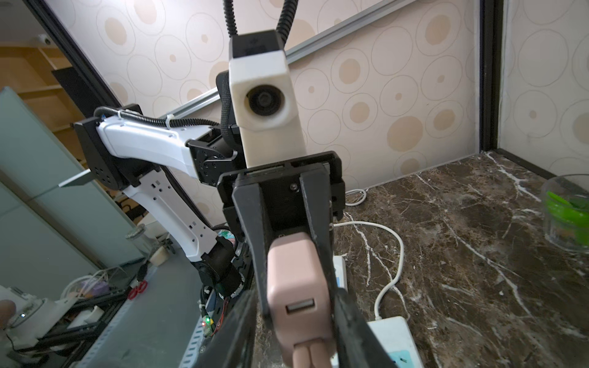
Need to know if the spot at (236, 312) is further from the camera than the spot at (358, 38). Write 1 for yes and 0 for no.
0
distance camera the spot at (316, 21)
[centimeters]
About 51.6 cm
i need the depth for the spot at (186, 153)
[centimeters]
About 26.7 cm
What's the distance between the spot at (95, 290) and the spot at (186, 153)? [centimeters]
About 104.2 cm
In the actual world, the spot at (358, 38) is how far from the spot at (492, 127)? [centimeters]
About 44.6 cm
